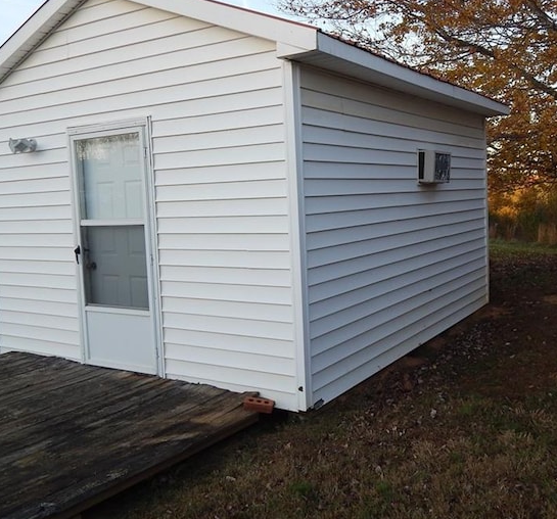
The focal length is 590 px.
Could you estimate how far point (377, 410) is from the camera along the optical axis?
4175 millimetres

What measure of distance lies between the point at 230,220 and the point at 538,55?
22.9 ft

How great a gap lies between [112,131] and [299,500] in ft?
10.4

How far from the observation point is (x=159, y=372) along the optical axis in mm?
4662

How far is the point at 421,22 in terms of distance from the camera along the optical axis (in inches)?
385

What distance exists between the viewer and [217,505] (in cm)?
297

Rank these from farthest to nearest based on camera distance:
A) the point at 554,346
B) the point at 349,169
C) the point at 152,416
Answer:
1. the point at 554,346
2. the point at 349,169
3. the point at 152,416

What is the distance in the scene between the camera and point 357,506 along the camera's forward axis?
2.90 meters

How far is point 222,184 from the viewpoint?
166 inches

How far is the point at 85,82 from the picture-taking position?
4.86m

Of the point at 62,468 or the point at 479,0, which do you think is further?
the point at 479,0

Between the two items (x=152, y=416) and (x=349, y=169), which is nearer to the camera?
(x=152, y=416)

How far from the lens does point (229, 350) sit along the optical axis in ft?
14.1

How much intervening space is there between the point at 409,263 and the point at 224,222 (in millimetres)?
2087

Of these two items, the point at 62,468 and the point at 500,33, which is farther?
the point at 500,33

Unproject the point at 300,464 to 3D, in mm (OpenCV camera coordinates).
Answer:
(126, 1154, 3353)

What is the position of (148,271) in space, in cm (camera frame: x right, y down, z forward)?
(-102, 9, 463)

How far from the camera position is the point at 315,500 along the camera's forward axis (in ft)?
9.78

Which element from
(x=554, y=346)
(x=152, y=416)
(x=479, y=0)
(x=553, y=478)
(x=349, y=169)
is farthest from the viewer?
(x=479, y=0)

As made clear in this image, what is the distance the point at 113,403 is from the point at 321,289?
1644 millimetres

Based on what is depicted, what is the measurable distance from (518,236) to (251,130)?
12.0 meters

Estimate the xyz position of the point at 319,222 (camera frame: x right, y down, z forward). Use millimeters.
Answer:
(287, -263, 4138)

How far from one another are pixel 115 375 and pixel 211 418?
4.32 ft
